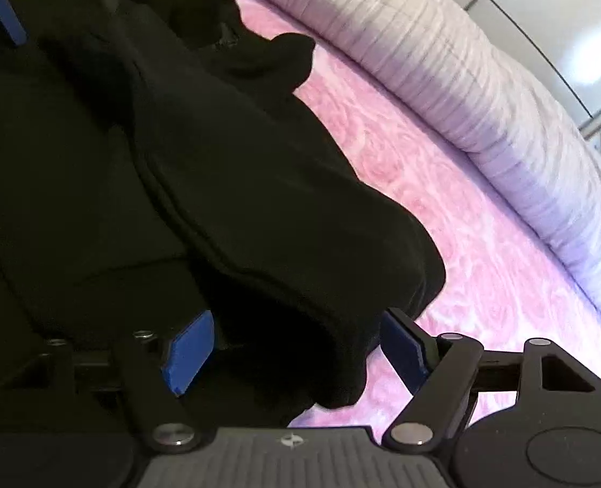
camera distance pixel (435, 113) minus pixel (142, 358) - 378 millimetres.
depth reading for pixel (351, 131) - 393 millimetres.
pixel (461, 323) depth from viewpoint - 334 millimetres.
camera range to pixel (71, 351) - 85 millimetres.
